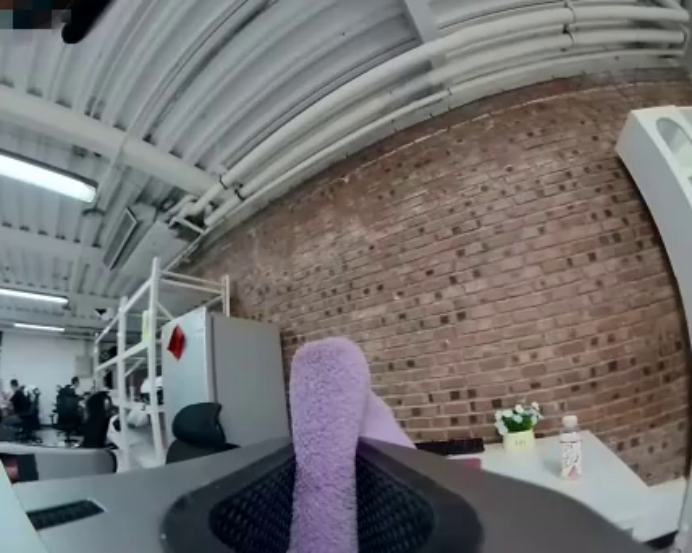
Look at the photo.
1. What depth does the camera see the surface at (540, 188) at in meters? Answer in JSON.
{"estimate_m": 1.03}
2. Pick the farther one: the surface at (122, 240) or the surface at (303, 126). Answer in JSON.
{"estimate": "surface at (122, 240)"}
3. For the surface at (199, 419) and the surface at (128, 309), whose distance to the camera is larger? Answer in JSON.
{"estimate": "surface at (128, 309)"}
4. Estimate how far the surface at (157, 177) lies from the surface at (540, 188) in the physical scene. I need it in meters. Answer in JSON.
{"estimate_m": 2.51}
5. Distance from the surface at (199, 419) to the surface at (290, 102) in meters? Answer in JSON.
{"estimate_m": 1.96}
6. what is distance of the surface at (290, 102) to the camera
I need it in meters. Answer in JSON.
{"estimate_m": 1.56}
